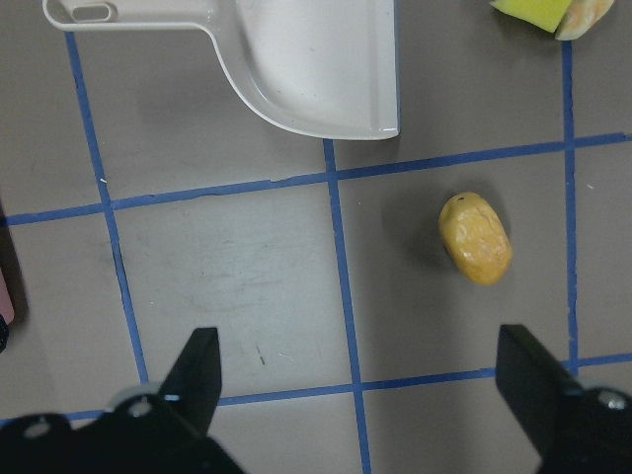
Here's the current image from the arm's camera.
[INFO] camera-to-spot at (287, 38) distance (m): 0.43
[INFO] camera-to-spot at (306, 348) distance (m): 0.49
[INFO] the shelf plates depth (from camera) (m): Not visible.
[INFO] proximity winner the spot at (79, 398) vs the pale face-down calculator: Not found.
